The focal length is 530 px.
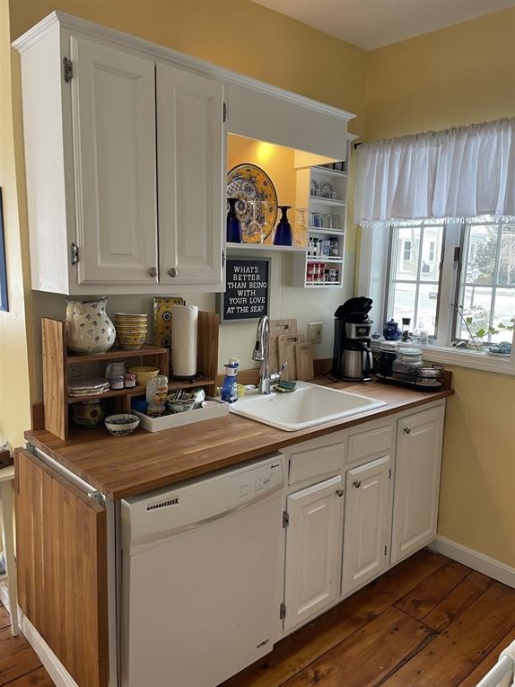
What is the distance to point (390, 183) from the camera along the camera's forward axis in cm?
284

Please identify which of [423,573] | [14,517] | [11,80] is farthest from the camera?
[423,573]

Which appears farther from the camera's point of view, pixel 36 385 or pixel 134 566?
pixel 36 385

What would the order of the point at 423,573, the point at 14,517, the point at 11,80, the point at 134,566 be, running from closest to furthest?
the point at 134,566, the point at 11,80, the point at 14,517, the point at 423,573

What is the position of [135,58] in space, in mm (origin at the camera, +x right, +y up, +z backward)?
(-404, 946, -1763)

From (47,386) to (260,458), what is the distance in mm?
810

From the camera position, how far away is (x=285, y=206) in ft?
8.38

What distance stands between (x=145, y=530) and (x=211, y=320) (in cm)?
96

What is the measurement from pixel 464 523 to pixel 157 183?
2285mm

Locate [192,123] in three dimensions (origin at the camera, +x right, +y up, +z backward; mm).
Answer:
(-239, 809, -1951)

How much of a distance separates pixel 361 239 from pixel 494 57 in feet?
3.59

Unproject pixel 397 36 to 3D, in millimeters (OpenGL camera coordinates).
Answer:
(740, 1618, -2796)

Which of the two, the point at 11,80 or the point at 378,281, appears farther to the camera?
the point at 378,281

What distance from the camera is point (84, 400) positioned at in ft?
6.27

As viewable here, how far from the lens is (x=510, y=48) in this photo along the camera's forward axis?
2.45 metres

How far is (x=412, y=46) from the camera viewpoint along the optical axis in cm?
280

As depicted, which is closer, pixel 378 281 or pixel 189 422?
pixel 189 422

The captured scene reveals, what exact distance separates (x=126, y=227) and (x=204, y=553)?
1105 millimetres

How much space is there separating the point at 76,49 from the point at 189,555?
159cm

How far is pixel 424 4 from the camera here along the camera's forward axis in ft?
8.01

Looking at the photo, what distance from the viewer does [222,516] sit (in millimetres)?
1710

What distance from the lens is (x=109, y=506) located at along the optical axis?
1522mm

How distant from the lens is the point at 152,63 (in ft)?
5.94
